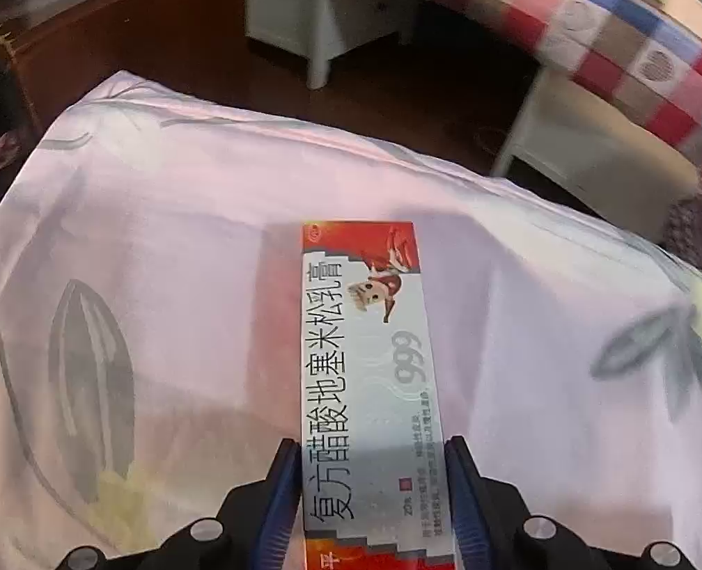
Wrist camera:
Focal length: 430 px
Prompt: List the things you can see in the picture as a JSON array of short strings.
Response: ["medicine box", "pale pink cloth with leaf pattern", "checked cloth", "white furniture legs", "gripper fingers", "dark floor"]

Prompt: Nearer to camera: pixel column 616, row 88, or the pink flowered cloth near column 168, row 259? Answer in a sentence.
Response: Weighing pixel column 616, row 88 against the pink flowered cloth near column 168, row 259 for camera distance, the nearer is the pink flowered cloth near column 168, row 259.

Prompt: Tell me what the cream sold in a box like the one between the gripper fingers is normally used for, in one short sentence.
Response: It is normally put on the skin to treat dermatitis and eczema.

Prompt: Pixel column 360, row 453 or pixel column 27, row 328: which one is farther away from the camera? Answer in a sentence.
Response: Ranking pixel column 360, row 453 and pixel column 27, row 328 by depth, the farther comes out as pixel column 27, row 328.

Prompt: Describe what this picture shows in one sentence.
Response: A red and white box with Chinese writing sits between two dark gripper fingers above a pale pink cloth with a leaf pattern, with a checked cloth and white furniture behind.

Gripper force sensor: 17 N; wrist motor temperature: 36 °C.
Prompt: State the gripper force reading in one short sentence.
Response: The gripper force reading is 17 N.

Prompt: Tell me: pixel column 698, row 273 or the long red-and-white ointment box near column 370, row 398, which is nearer the camera? Answer in a sentence.
Response: Pixel column 698, row 273 and the long red-and-white ointment box near column 370, row 398 differ in depth, and the closer of them is the long red-and-white ointment box near column 370, row 398.

